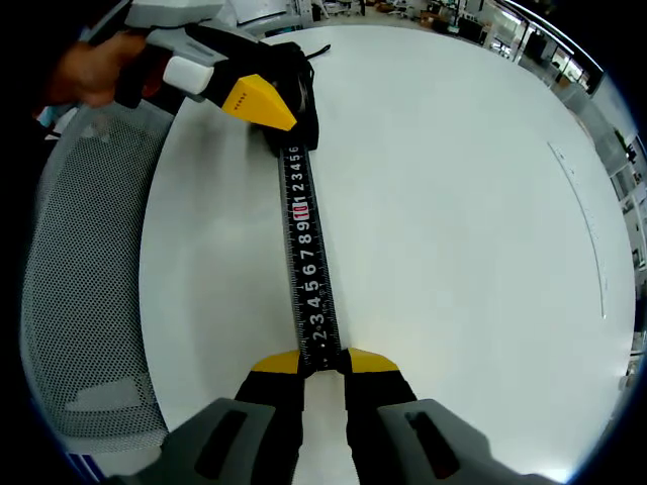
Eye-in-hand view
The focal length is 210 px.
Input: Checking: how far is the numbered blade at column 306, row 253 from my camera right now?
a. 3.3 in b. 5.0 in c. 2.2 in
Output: b. 5.0 in
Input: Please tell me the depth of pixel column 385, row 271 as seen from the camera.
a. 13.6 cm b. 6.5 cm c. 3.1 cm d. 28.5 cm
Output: a. 13.6 cm
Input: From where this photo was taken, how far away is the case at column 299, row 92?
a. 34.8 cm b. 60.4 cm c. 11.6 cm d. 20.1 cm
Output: c. 11.6 cm
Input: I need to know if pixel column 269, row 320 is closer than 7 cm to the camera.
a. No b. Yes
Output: a. No
